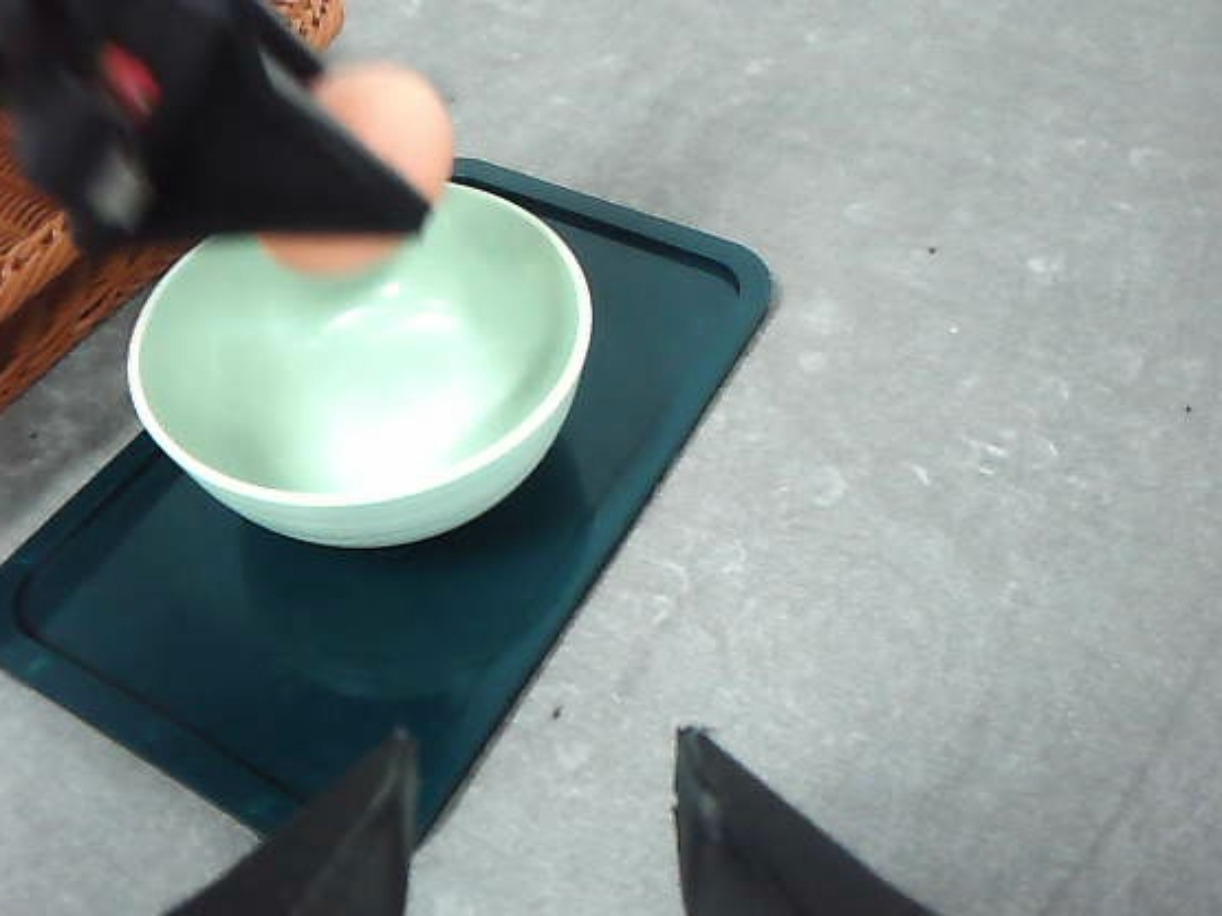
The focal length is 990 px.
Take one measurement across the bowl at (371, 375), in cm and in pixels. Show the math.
Real size: about 12.4 cm
Opposite edges: (143, 427), (591, 330)
Apparent size = sqrt((591 - 143)^2 + (427 - 330)^2) = 458 px
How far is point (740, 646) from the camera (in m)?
0.295
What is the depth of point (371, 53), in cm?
48.7
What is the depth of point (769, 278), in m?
0.373
